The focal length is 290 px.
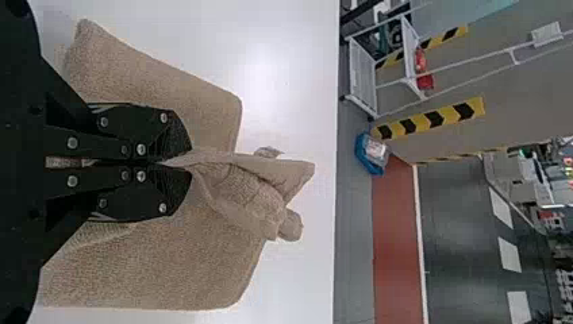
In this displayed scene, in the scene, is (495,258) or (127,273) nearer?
(127,273)

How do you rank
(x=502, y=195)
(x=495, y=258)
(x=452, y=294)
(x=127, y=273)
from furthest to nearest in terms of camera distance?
(x=502, y=195) > (x=495, y=258) > (x=452, y=294) > (x=127, y=273)

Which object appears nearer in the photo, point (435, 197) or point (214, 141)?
point (214, 141)

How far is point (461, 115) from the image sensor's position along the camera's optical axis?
1.965 metres

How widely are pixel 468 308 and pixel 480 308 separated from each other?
0.562m

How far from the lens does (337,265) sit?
5.788 feet

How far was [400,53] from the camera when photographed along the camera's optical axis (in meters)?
2.409

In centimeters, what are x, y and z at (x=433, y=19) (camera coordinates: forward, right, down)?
(230.2, 112.5, -111.9)

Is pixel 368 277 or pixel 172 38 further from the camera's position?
pixel 368 277

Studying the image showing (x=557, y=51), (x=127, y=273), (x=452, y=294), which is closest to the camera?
(x=127, y=273)

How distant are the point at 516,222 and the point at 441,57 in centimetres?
747.8

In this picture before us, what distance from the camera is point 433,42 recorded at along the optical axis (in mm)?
2243

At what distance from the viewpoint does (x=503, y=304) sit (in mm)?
4766

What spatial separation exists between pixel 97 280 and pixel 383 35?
9.436ft

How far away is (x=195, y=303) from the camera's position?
284 mm

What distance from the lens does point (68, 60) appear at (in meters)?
0.243

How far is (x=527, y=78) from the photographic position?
173.6 cm

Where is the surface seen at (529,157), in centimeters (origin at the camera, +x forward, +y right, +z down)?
(743.6, 609.4, -8.9)

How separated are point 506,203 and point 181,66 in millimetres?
8428

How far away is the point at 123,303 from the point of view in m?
0.242

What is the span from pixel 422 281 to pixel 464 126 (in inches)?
56.53

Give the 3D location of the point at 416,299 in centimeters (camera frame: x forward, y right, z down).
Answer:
(246.8, 106.7, 117.3)

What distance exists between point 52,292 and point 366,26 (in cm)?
300.7
